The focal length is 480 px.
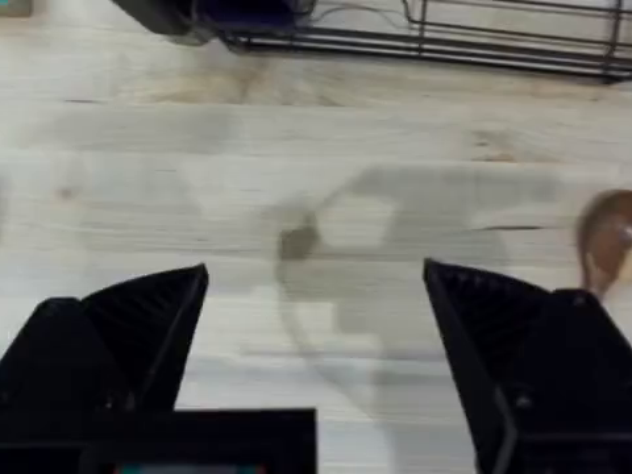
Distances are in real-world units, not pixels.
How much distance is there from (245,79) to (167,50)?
0.248 feet

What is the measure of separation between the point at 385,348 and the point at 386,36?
27.5cm

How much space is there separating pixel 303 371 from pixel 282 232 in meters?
0.128

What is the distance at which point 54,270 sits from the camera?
441 millimetres

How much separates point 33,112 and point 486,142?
1.349ft

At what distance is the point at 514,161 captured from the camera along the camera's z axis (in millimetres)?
426

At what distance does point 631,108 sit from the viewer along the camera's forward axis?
0.422 meters

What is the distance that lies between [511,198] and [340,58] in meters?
0.196

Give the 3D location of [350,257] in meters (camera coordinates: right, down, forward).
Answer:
(0.031, 0.018, 0.433)

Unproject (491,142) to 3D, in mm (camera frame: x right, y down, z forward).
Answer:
(155, -83, 426)

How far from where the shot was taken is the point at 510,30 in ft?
1.384

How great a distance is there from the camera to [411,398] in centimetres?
43.7

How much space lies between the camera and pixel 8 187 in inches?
17.31

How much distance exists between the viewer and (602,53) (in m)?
0.420

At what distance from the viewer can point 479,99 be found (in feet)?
1.394

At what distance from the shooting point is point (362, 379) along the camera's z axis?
0.437 metres

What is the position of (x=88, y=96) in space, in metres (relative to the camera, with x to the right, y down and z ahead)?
(-0.208, -0.128, 0.435)

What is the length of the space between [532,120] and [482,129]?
0.044 meters
